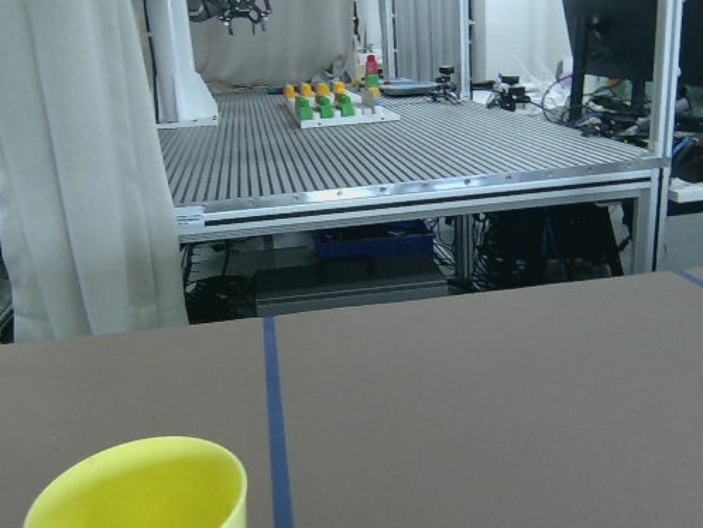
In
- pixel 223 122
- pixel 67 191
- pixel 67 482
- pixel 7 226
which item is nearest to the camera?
pixel 67 482

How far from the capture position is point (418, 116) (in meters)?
2.012

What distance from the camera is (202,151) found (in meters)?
1.626

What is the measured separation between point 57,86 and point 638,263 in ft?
3.637

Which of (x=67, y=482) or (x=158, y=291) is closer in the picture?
(x=67, y=482)

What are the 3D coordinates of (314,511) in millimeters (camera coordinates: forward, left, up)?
(356, 20, -132)

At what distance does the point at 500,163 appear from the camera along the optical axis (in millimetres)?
1297

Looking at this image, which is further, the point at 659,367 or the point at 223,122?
the point at 223,122

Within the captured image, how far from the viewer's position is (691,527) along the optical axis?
1.083ft

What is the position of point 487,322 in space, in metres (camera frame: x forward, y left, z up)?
(0.562, -0.116, -0.050)

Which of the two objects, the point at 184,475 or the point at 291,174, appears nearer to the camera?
the point at 184,475

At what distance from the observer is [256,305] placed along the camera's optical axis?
4.728 feet

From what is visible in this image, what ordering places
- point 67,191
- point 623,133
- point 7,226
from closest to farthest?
point 67,191 → point 7,226 → point 623,133

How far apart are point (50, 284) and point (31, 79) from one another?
0.322 m

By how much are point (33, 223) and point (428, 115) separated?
1.282 m

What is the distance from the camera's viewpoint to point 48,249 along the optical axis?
3.410ft

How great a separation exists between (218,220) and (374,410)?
766mm

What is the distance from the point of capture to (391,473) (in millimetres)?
383

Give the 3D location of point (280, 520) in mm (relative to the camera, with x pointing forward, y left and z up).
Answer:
(352, 38, -135)

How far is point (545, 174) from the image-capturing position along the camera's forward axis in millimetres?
1223

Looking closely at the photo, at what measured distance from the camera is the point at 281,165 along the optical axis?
139.5 cm

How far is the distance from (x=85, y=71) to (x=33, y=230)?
0.265 metres

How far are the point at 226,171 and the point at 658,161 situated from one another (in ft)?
2.814
